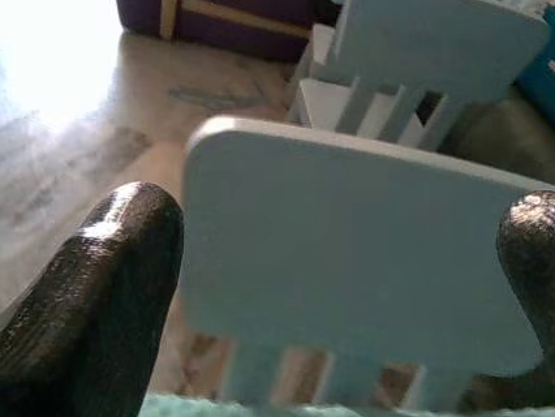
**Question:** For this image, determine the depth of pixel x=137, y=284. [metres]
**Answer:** 0.080 m

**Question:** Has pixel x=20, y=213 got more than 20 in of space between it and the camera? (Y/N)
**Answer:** Y

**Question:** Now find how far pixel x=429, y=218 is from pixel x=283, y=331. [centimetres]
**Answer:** 16.3 cm

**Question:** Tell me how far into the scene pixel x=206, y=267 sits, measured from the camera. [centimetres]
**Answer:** 43.4 cm

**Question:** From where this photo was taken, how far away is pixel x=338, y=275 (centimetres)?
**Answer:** 44.5 cm

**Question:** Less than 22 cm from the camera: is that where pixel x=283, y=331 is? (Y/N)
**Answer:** N

